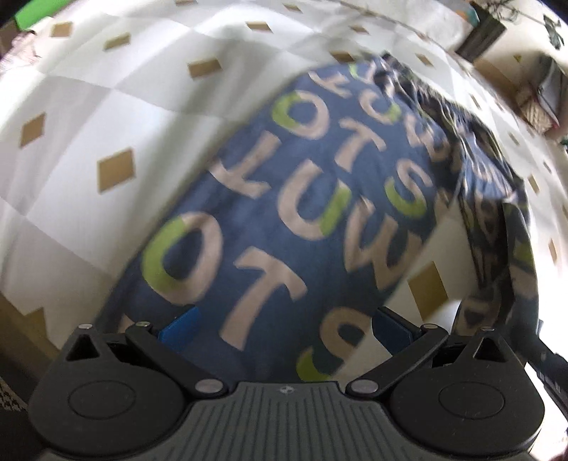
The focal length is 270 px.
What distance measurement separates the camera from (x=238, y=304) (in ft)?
0.614

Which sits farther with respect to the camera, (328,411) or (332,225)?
(332,225)

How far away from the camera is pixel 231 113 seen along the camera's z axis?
0.257m

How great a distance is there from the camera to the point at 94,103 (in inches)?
9.10

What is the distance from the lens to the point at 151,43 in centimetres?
27.5

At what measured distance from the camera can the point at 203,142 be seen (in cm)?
24.1

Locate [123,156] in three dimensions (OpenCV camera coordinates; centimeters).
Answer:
(-17.2, -9.5, 23.1)

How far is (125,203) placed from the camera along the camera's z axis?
0.712ft

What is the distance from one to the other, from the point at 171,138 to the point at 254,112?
0.305ft

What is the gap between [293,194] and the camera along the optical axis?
22.4 cm

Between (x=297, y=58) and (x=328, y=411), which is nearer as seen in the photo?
(x=328, y=411)

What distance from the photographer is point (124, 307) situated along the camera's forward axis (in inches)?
6.80

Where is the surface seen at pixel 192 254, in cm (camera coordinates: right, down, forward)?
(-7.1, 0.6, 19.3)

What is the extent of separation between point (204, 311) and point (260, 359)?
0.174ft

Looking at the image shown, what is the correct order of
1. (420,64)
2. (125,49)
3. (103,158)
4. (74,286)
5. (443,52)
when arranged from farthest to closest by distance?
(443,52), (420,64), (125,49), (103,158), (74,286)

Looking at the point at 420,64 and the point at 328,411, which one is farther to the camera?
the point at 420,64

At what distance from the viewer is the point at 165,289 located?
0.598 ft

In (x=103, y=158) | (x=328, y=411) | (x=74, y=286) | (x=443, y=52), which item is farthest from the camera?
(x=443, y=52)

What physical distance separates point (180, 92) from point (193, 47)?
0.378 ft

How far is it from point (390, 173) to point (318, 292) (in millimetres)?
154

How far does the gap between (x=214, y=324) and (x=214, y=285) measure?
29 mm

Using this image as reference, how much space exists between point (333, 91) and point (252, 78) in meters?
0.102

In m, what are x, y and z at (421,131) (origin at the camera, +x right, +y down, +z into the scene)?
(0.182, -0.154, 0.296)
